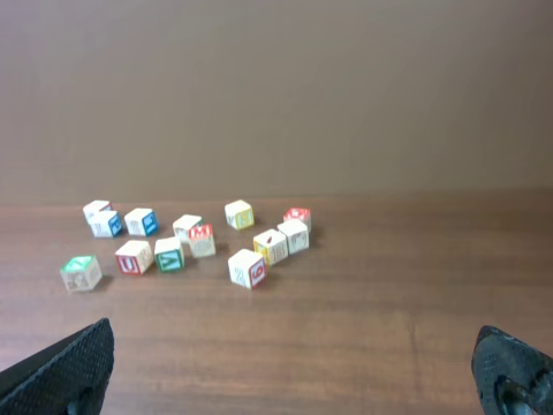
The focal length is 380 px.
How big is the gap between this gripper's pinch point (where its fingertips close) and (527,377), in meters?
0.051

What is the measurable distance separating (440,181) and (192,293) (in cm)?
42.6

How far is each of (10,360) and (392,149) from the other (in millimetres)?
546

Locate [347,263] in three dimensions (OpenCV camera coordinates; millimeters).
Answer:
(86, 67, 446)

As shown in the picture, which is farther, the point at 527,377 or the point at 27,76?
the point at 27,76

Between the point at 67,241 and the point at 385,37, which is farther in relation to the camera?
the point at 67,241

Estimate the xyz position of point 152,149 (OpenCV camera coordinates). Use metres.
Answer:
(-0.210, -0.099, 0.645)

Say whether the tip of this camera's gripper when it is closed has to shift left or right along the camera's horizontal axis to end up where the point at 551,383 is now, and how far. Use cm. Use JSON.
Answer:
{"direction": "right", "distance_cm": 4.6}

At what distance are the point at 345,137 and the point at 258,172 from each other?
15.6 centimetres

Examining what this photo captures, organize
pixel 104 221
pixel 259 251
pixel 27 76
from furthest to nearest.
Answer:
pixel 27 76, pixel 104 221, pixel 259 251

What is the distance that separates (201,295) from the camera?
0.422m

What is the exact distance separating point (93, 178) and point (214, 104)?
10.73 inches

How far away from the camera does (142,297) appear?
0.430 metres

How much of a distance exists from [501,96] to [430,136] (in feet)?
0.369

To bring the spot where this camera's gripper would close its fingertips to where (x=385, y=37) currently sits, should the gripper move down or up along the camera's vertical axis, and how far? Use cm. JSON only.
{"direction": "up", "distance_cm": 27.4}

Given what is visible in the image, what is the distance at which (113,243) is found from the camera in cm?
55.5

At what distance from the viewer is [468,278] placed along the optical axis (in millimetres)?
397

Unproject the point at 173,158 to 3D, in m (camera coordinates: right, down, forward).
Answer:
(-0.175, -0.084, 0.648)

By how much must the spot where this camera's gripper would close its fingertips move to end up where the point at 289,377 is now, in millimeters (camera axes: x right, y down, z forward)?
(7, 106, 214)

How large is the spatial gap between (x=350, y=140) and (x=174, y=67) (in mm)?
295

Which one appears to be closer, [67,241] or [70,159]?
[67,241]

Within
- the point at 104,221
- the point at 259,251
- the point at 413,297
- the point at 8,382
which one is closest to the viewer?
the point at 8,382

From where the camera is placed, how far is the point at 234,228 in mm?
557

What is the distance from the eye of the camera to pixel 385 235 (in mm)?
495

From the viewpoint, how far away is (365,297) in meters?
0.386

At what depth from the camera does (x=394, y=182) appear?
0.613m

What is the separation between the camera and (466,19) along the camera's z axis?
0.493 meters
